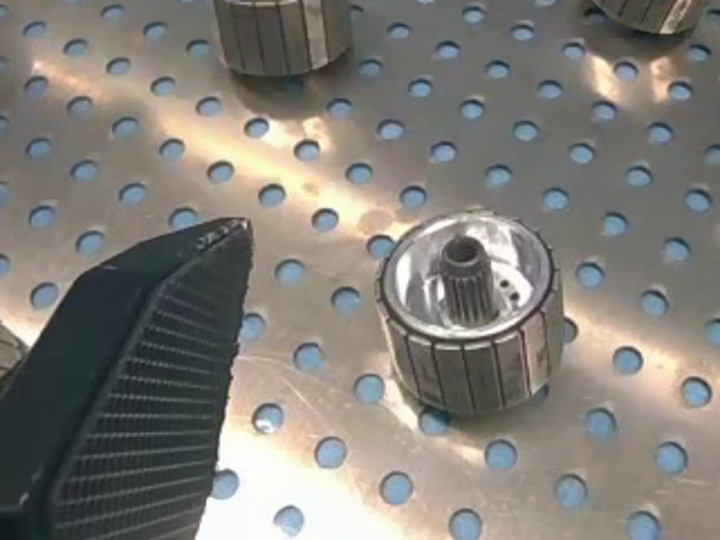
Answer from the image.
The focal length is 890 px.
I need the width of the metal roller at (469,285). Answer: approximately 3.6 centimeters
